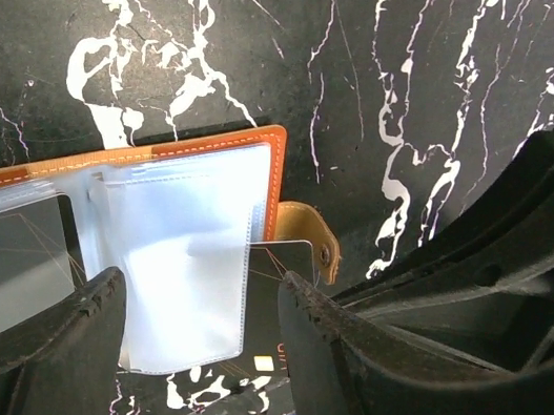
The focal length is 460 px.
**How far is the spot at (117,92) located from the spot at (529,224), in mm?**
about 142 mm

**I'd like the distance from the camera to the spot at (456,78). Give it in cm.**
about 25.2 cm

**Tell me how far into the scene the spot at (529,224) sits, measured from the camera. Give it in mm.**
about 159 mm

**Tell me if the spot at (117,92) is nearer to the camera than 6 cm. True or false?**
false

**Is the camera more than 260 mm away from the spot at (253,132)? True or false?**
false

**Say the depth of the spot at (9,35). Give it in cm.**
about 12.2 cm

